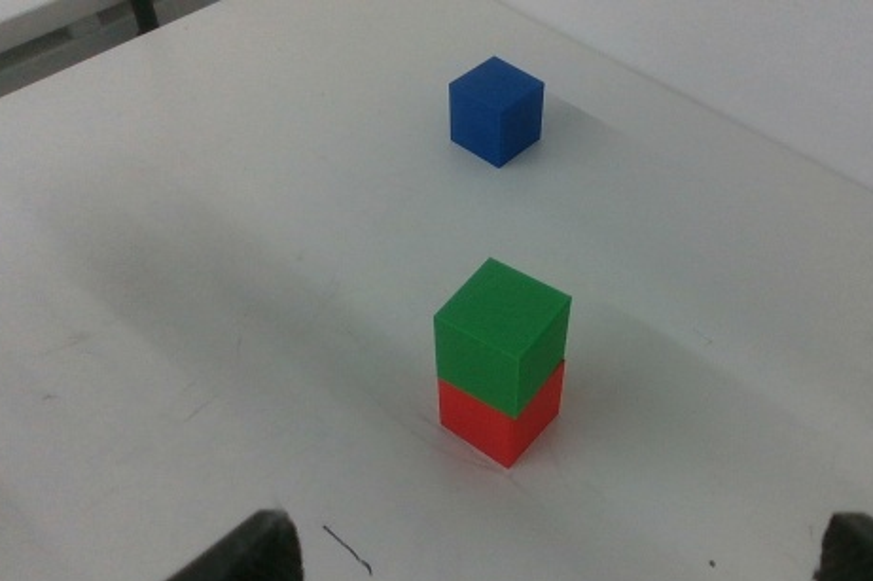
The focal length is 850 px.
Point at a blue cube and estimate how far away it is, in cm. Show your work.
Pixel: (498, 91)
Opposite edges: (449, 86), (539, 135)
Size in the image = √((539 − 449)² + (135 − 86)²) = 102 px
True size ≈ 7.9 cm
Distance = focal length × true size / size in the image = 850 × 7.9 / 102 = 65.8 cm
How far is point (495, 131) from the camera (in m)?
0.627
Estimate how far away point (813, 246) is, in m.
0.614
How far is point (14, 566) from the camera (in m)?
0.428
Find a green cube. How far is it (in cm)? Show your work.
Pixel: (502, 320)
Opposite edges: (469, 392), (530, 278)
Size in the image = √((530 − 469)² + (392 − 278)²) = 129 px
True size ≈ 6.7 cm
Distance = focal length × true size / size in the image = 850 × 6.7 / 129 = 44.1 cm
